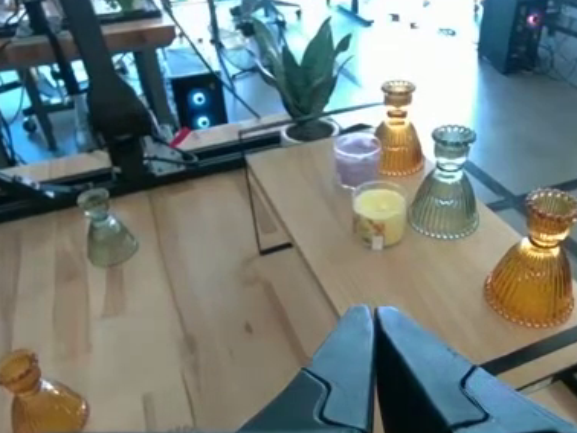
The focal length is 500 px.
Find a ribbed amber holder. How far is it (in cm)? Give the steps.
Pixel: (528, 281)
Edge pixels: (527, 325), (538, 190)
Span in the image = √((538 − 527)² + (325 − 190)²) = 135 px
Physical span ≈ 10.0 cm
Distance from the camera = focal length × physical span ÷ span in the image = 500 × 10.0 ÷ 135 = 37.0 cm
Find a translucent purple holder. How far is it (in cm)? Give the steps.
Pixel: (356, 145)
Edge pixels: (335, 160), (377, 160)
Span in the image = 377 − 335 = 42 px
Physical span ≈ 4.4 cm
Distance from the camera = focal length × physical span ÷ span in the image = 500 × 4.4 ÷ 42 = 52.4 cm
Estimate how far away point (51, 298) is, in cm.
61.2
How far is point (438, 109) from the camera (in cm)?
301.6
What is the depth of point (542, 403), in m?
0.48
